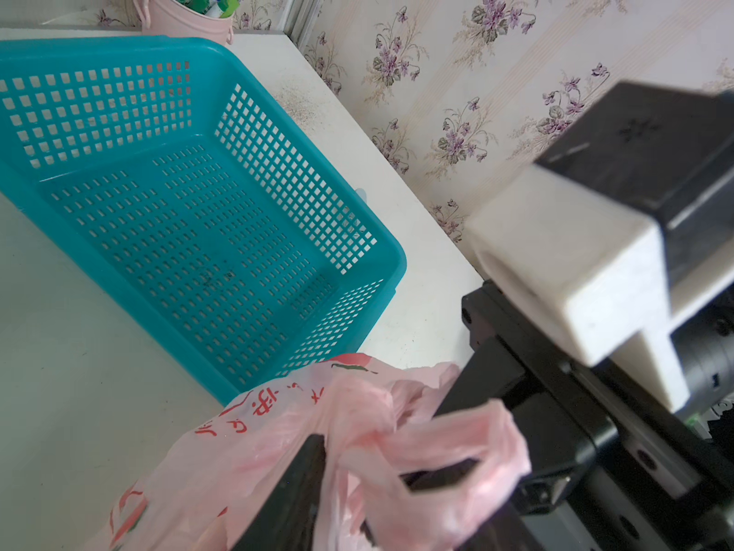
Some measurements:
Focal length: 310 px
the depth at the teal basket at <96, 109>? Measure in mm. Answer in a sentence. From the viewpoint of this photo, the teal basket at <96, 109> is 318 mm away.
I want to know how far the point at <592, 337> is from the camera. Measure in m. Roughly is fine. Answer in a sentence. The distance between the lens and the point at <592, 337> is 0.06 m.
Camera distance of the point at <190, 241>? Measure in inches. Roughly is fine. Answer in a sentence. The distance between the lens and the point at <190, 241> is 14 in.
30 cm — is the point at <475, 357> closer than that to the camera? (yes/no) yes
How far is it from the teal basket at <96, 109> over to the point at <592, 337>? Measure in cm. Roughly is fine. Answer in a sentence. Between the teal basket at <96, 109> and the point at <592, 337>, the distance is 43 cm.
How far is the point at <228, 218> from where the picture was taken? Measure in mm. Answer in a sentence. From the lens, the point at <228, 218> is about 405 mm away.
